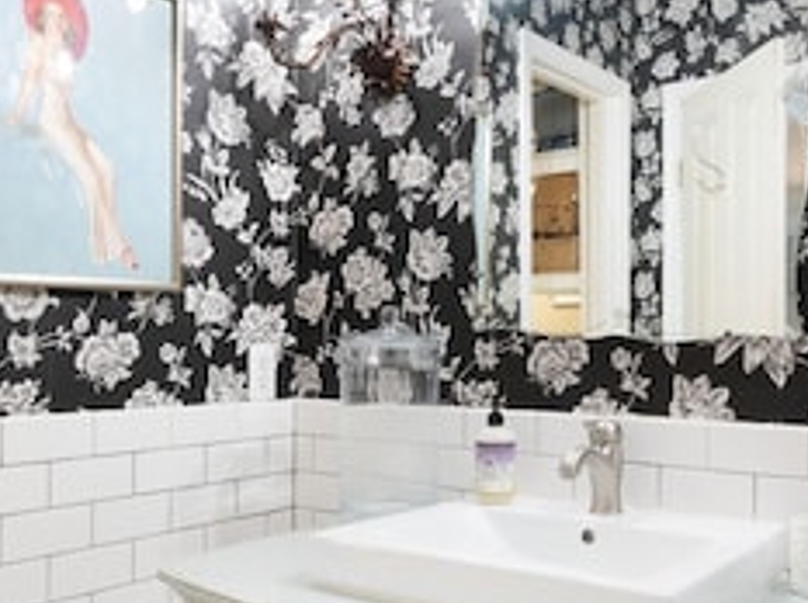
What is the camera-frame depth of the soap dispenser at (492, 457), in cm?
183.3
